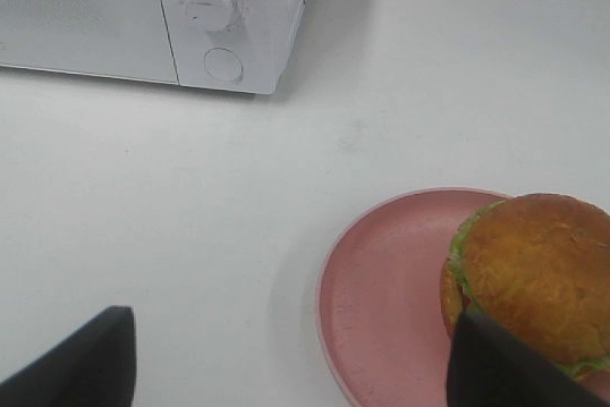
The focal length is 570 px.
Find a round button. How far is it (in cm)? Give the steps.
Position in the image: (222, 64)
Edges: (204, 65), (242, 65)
Size in pixels = 242 − 204 = 38 px
Physical size ≈ 3.4 cm
Distance from the camera = focal length × physical size ÷ size in pixels = 570 × 3.4 ÷ 38 = 51.0 cm
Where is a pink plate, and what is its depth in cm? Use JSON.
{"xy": [386, 345], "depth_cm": 36.7}
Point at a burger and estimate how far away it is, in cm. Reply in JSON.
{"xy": [540, 260], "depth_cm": 28.4}
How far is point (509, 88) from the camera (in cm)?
53.9
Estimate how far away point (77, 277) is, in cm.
41.2
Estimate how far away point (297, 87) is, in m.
0.549
